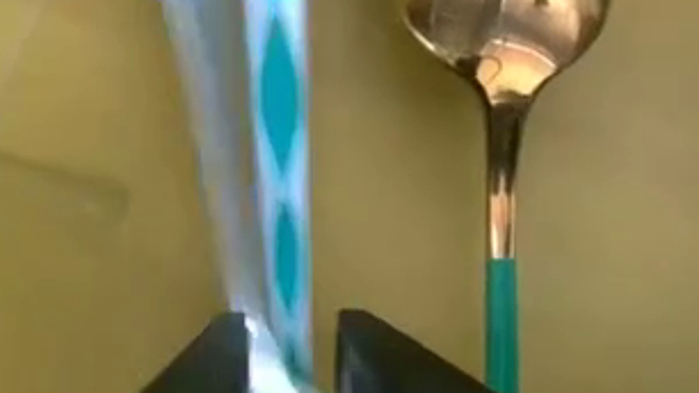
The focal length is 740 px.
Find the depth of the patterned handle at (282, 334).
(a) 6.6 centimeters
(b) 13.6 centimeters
(b) 13.6 centimeters
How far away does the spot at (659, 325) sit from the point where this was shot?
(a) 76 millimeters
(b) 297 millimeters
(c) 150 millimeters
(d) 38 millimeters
(c) 150 millimeters
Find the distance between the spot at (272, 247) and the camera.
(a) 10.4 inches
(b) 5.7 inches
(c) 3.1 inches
(b) 5.7 inches
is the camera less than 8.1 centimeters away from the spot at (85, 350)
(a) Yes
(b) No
(b) No
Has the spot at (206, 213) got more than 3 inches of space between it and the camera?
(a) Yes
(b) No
(a) Yes
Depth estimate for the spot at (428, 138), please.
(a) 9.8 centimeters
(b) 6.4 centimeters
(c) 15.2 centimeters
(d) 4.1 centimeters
(c) 15.2 centimeters
